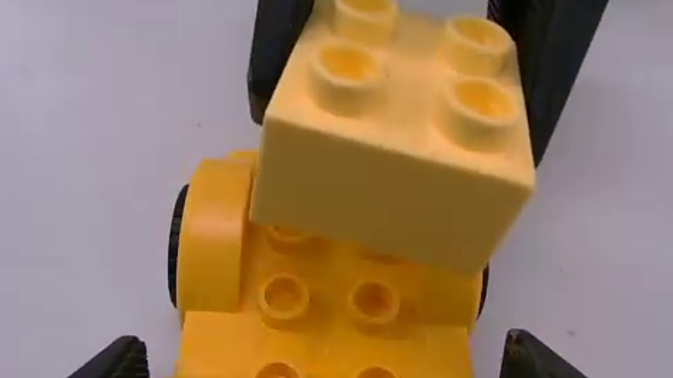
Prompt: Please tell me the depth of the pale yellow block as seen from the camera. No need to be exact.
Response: about 7 cm

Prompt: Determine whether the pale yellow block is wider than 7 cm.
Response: no

